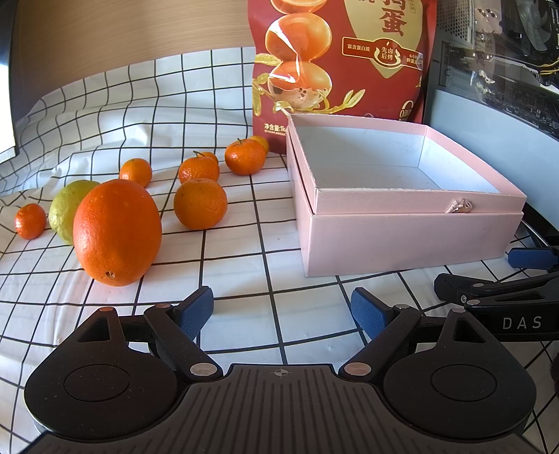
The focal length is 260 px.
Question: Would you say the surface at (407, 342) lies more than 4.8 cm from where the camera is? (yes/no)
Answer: Yes

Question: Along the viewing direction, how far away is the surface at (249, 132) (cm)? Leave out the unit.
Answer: 37.8

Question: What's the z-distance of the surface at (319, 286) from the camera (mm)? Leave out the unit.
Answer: 173

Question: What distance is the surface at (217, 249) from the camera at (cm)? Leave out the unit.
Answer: 20.3

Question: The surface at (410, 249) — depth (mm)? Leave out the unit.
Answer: 172

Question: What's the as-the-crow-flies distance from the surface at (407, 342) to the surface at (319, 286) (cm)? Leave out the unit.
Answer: 9.8

